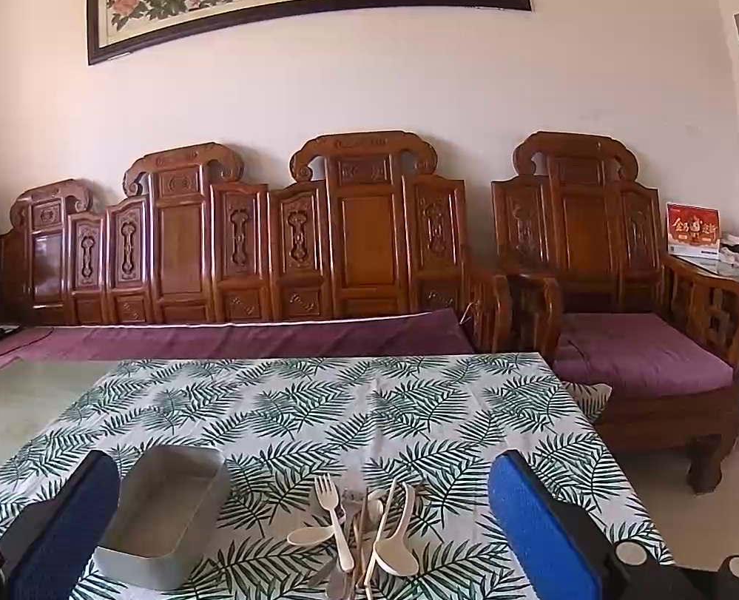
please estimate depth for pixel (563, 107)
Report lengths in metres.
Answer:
I'd estimate 1.508m.
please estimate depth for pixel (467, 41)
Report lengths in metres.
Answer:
I'd estimate 1.474m.
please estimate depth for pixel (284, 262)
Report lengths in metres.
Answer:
I'd estimate 1.603m.
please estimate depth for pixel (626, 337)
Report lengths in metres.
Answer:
I'd estimate 1.240m.
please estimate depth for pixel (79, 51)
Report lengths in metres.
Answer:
I'd estimate 1.502m.
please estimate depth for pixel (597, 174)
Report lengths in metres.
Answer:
I'd estimate 1.514m.
